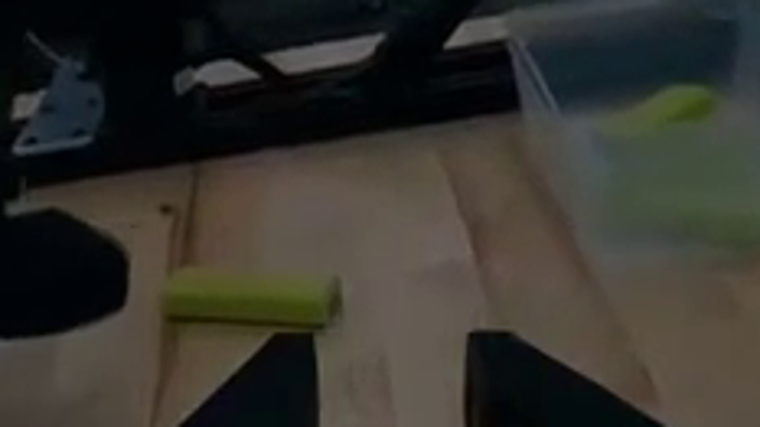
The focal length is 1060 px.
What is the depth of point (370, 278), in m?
0.472
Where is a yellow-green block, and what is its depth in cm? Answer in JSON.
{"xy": [210, 298], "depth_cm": 46.0}
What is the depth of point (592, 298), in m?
0.429
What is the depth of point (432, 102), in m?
0.618
